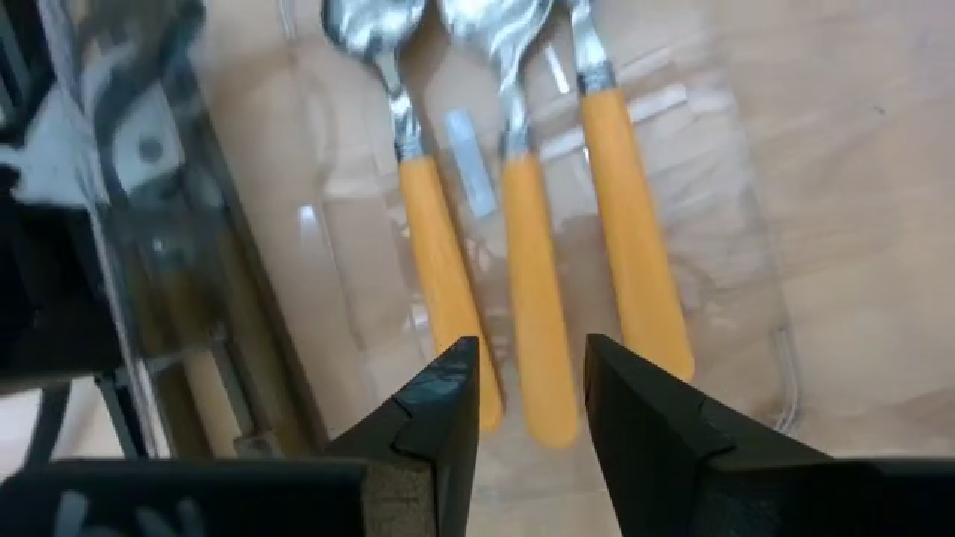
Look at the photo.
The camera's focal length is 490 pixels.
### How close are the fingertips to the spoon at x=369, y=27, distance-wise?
The Euclidean distance from the gripper fingertips to the spoon at x=369, y=27 is 5.5 in.

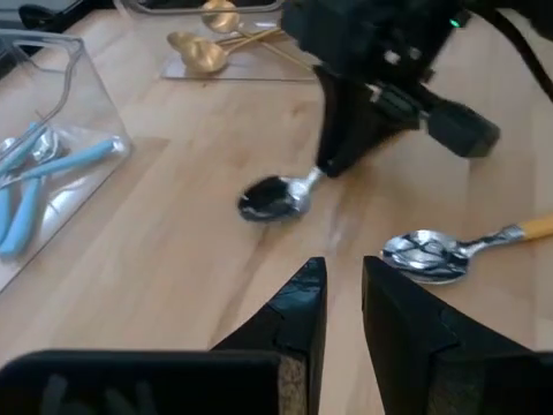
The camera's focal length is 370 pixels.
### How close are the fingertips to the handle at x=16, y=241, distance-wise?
The Euclidean distance from the gripper fingertips to the handle at x=16, y=241 is 12.8 in.

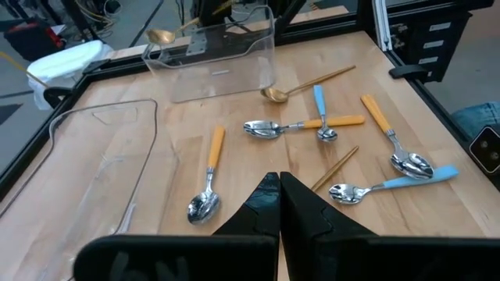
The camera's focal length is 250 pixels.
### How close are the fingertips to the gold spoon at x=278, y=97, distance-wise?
The Euclidean distance from the gripper fingertips to the gold spoon at x=278, y=97 is 14.7 in.

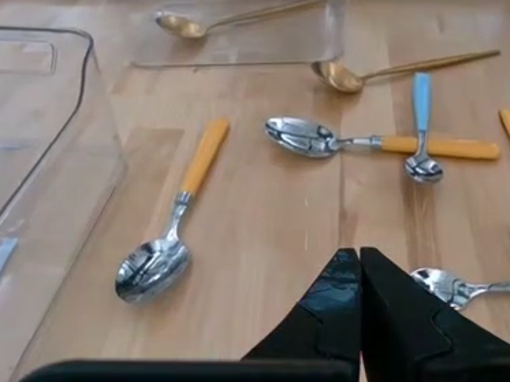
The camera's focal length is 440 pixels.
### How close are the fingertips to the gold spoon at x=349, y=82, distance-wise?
The Euclidean distance from the gripper fingertips to the gold spoon at x=349, y=82 is 13.3 in.

